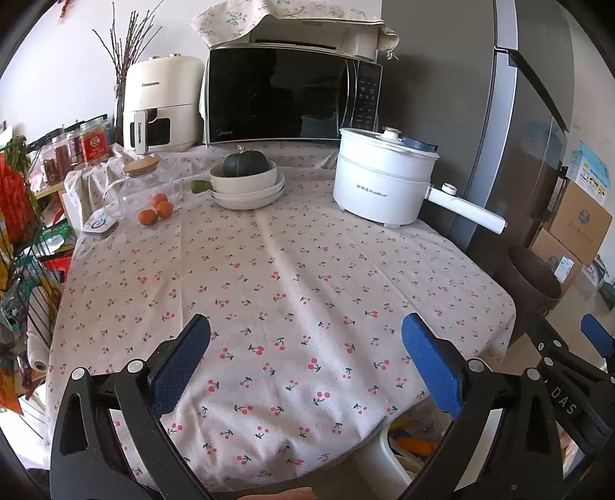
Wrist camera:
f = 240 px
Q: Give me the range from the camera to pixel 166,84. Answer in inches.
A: 16.3 in from the camera.
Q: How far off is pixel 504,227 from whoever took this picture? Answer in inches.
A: Close to 15.3 in.
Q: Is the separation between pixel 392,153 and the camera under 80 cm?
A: yes
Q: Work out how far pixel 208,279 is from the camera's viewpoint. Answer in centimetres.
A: About 32.3 cm.
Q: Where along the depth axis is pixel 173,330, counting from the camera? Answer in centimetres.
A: It's about 24.5 cm away.
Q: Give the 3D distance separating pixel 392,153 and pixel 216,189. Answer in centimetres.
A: 35.8 cm or so.
